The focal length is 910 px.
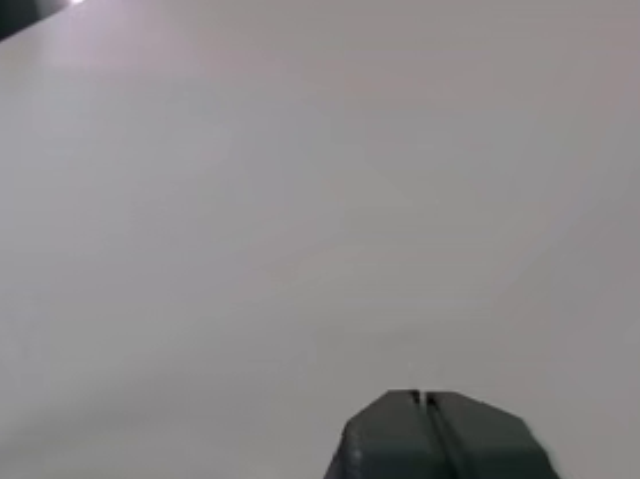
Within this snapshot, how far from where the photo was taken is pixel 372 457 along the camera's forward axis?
0.240ft

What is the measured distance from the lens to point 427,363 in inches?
11.48

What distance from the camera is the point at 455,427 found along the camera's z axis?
0.256 ft

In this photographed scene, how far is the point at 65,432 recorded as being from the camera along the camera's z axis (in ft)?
0.984
